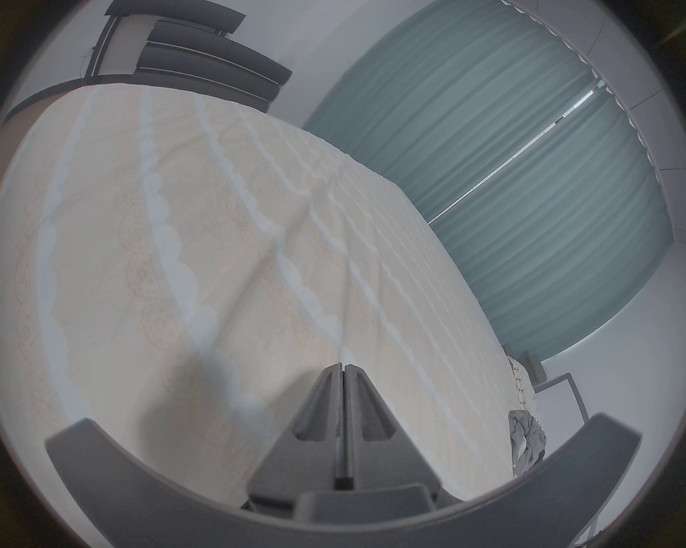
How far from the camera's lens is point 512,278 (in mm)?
1125

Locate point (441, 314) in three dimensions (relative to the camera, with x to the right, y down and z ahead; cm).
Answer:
(19.6, 7.9, 33.3)

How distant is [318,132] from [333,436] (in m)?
2.194

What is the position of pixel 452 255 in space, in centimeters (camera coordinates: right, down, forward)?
(87.3, -14.9, 132.1)

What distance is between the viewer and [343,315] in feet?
0.504

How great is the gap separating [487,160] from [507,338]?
149.1cm

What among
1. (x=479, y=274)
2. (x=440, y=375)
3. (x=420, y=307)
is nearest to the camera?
(x=440, y=375)

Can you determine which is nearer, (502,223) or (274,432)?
(274,432)

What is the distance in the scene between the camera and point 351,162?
21.53 inches

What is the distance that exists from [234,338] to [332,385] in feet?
0.187

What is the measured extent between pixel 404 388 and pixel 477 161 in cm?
160.7

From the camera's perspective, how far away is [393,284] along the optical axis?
0.251m

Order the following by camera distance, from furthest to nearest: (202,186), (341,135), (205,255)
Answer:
(341,135) → (202,186) → (205,255)

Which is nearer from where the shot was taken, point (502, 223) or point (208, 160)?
point (208, 160)

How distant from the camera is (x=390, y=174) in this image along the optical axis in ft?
4.592

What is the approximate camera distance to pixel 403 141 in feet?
4.178

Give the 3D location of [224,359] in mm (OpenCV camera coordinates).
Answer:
(-60, 43, 80)

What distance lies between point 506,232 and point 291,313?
1.613m

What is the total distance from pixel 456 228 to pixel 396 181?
2.000 feet

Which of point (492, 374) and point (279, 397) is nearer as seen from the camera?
point (279, 397)

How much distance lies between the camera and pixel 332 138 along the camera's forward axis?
1.566 meters

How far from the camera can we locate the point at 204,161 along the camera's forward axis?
131 millimetres

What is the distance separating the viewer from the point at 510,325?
1.215 meters
